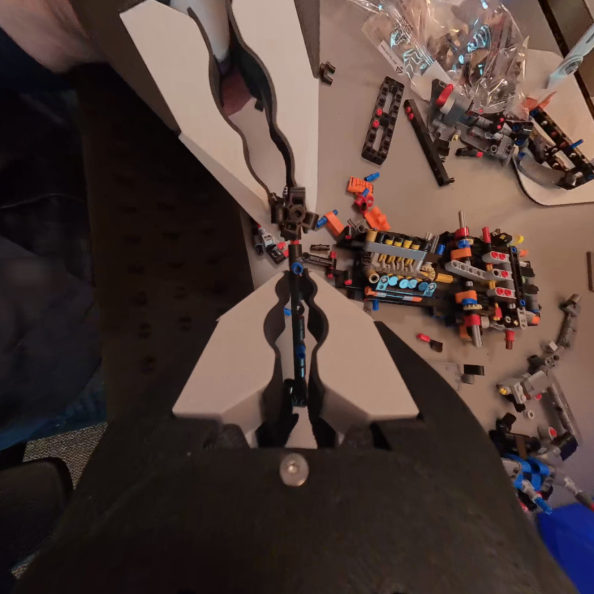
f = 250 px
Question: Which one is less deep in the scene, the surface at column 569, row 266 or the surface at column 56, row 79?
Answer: surface at column 56, row 79

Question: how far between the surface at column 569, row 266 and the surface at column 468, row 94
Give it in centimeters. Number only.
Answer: 22.2

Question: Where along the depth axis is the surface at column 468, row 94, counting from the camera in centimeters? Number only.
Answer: 27.1

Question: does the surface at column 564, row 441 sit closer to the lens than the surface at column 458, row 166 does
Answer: yes

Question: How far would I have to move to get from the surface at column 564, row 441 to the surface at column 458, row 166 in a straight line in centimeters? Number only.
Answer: 27.9

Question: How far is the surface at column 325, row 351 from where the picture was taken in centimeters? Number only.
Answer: 8.1

